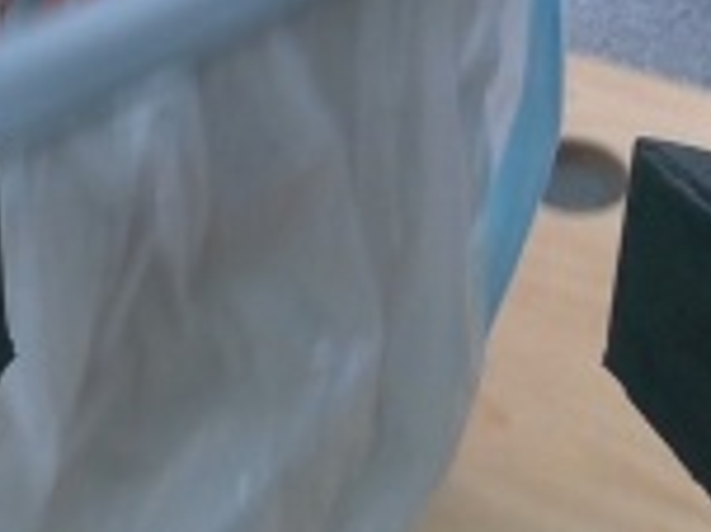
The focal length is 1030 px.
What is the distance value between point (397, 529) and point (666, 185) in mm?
172

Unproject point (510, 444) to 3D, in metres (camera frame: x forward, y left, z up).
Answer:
(0.378, -0.052, -0.061)

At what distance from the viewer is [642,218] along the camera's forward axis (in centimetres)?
10.0

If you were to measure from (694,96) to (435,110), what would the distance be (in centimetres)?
35.0

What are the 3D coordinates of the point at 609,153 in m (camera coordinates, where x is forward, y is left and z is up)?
(0.478, -0.113, 0.052)

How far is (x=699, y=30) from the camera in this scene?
156.9cm

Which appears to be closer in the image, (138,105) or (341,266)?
(138,105)

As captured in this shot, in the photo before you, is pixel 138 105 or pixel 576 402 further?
pixel 576 402

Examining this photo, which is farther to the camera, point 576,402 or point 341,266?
point 576,402

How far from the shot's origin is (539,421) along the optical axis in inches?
15.09

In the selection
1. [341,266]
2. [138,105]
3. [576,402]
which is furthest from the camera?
[576,402]

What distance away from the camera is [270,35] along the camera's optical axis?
14.8cm

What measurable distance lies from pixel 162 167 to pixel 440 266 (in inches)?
3.15

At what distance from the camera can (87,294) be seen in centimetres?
14.9

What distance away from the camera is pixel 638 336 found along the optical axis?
103 millimetres

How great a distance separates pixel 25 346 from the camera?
5.81 inches

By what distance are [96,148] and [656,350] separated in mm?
75

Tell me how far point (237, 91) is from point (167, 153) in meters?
0.01

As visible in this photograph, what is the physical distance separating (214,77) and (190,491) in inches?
3.56

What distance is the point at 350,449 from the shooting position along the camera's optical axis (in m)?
0.22

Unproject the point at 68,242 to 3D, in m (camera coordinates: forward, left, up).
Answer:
(0.141, 0.041, 0.003)

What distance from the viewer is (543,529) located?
357 mm

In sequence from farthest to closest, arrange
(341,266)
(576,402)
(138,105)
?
(576,402) → (341,266) → (138,105)
